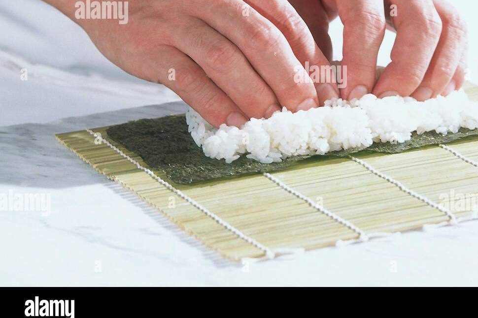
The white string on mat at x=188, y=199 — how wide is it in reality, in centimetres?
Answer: 0.2 centimetres
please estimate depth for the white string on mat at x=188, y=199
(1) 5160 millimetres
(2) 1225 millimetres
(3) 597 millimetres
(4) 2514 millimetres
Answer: 3
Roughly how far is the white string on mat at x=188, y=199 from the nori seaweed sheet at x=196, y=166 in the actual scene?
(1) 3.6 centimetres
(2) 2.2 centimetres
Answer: 1
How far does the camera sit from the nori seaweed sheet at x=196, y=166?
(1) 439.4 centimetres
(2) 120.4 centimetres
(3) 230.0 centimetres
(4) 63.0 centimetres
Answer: 4
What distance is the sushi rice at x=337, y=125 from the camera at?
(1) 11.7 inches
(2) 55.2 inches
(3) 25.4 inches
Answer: 3
